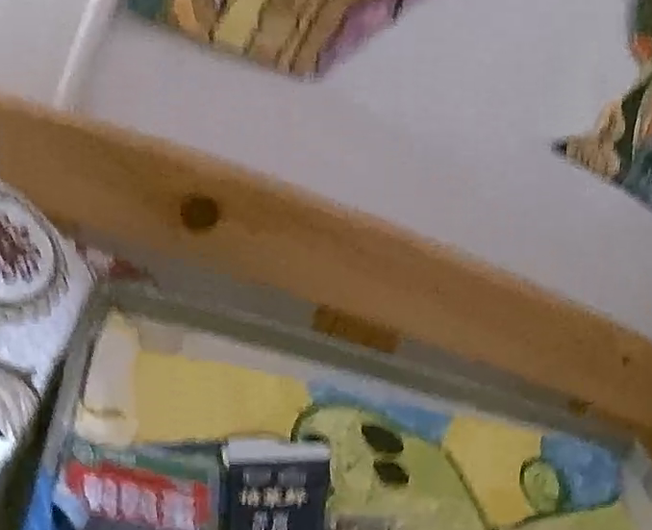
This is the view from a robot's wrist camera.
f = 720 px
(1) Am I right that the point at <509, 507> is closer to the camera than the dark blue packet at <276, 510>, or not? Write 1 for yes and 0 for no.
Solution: 0
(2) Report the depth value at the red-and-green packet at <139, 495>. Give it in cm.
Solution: Roughly 25.2 centimeters.
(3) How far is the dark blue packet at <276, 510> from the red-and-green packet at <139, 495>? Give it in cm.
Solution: ~5.8 centimeters
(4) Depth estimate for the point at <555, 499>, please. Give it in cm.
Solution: Roughly 39.1 centimeters.
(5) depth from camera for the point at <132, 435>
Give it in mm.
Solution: About 287 millimeters.
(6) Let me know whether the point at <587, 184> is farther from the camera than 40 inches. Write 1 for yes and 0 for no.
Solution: 0
